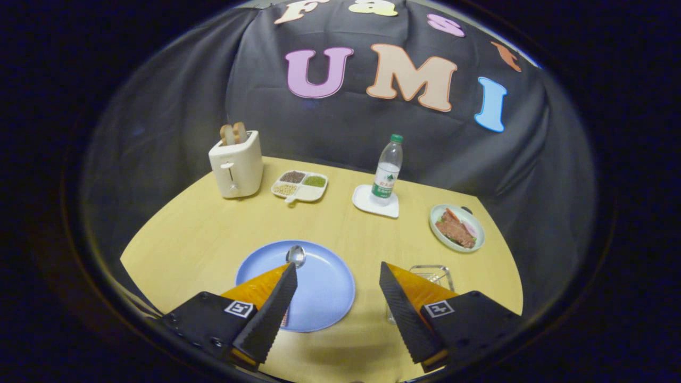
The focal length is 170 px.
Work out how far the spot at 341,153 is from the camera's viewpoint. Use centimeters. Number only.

68.2

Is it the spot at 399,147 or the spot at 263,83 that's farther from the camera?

spot at 263,83

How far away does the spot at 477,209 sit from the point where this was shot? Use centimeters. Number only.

53.7

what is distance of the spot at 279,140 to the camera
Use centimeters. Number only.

69.0

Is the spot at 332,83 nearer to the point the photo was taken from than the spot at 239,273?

No.

